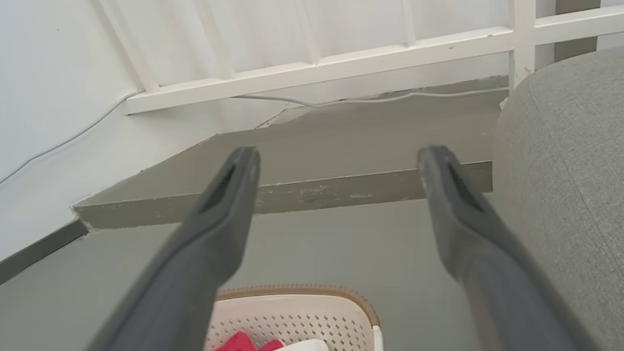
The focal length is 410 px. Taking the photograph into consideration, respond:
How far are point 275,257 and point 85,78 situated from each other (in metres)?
0.563

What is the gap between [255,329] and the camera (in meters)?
0.582

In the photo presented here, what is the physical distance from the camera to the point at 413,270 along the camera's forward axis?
2.214ft

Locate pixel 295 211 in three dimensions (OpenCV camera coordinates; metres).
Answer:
(-0.030, 0.071, 0.869)

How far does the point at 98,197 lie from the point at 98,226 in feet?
0.246

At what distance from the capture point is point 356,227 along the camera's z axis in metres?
0.785

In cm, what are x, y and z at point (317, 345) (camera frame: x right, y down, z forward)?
(1.0, 21.8, 56.0)

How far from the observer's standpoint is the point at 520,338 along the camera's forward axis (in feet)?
0.216

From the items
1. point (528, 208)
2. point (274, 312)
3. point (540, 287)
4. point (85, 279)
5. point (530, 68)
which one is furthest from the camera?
point (85, 279)

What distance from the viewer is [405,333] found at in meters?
0.596

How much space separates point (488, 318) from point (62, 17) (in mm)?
972

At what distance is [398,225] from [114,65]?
70.0cm

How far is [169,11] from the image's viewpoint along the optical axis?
2.998 ft

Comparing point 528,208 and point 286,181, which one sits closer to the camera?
point 528,208

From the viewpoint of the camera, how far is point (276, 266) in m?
0.765

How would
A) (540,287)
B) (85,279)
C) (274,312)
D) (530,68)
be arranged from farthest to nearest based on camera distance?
(85,279) → (530,68) → (274,312) → (540,287)

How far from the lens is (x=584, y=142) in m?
0.338

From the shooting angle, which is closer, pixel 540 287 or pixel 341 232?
pixel 540 287

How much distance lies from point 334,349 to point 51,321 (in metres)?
0.572

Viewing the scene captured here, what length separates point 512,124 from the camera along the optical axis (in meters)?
0.446

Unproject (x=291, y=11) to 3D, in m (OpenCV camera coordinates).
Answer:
(-0.049, -0.414, 0.988)

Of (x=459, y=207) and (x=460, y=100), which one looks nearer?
(x=459, y=207)

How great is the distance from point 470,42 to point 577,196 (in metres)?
0.504
